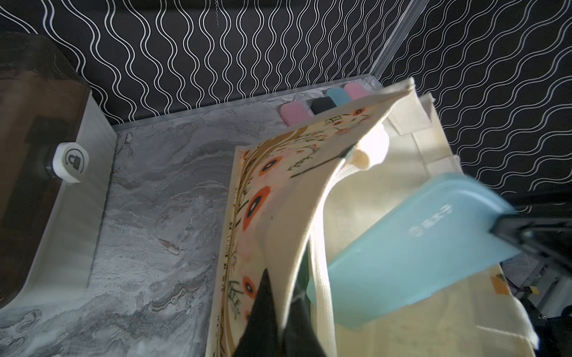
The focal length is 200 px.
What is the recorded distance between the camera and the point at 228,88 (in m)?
0.566

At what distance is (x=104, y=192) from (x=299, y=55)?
0.574 meters

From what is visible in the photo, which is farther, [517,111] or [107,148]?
[517,111]

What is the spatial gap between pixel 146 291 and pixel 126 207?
0.155 m

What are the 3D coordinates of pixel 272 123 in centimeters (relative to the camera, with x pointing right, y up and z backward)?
(-2.7, 12.1, -57.2)

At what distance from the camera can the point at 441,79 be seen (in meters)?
0.639

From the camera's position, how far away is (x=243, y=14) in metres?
0.444

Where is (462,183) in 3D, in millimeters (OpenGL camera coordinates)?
(135, -11, -149)

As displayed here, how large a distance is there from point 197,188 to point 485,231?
1.468ft

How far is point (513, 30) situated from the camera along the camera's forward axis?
1.581 feet

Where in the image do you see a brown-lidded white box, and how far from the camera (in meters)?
[78, 198], 0.306 meters

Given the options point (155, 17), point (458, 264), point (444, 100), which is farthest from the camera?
point (444, 100)

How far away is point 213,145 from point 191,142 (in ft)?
0.167

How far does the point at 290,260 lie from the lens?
75 mm

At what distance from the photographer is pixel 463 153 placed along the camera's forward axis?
0.636 meters

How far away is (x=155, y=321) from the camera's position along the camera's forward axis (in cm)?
32.2

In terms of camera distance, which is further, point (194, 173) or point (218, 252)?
point (194, 173)

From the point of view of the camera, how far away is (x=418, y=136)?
0.844 feet
